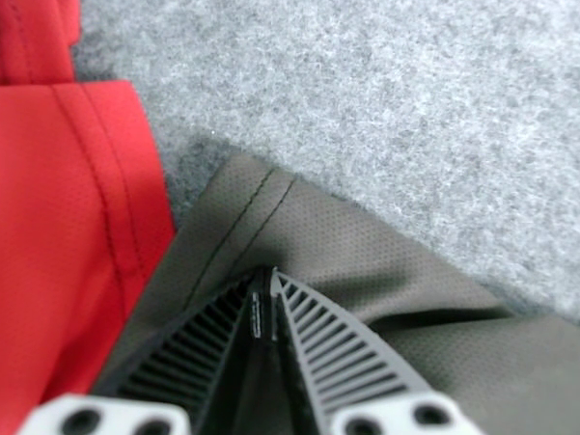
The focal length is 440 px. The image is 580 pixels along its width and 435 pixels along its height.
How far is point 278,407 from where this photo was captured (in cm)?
13.3

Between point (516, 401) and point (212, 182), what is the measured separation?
0.117m

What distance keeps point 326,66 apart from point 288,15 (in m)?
0.021

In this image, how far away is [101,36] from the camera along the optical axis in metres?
0.140

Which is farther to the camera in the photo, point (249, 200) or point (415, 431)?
point (249, 200)

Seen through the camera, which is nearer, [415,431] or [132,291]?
[415,431]

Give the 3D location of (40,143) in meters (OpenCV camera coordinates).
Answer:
(-0.069, -0.021, 0.120)

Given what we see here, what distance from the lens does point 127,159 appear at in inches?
5.28

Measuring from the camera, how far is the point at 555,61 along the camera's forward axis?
0.157m

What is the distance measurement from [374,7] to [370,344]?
0.113m

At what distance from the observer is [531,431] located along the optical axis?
142mm

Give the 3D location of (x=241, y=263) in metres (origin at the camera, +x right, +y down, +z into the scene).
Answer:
(-0.015, 0.014, 0.135)

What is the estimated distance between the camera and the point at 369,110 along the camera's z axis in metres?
0.151

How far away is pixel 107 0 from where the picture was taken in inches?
5.47

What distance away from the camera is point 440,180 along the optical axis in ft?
0.505

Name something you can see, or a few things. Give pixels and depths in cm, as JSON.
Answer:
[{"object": "red shirt", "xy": [56, 226], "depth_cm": 12.1}]

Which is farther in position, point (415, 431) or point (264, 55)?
point (264, 55)

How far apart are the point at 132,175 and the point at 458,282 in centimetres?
10.9
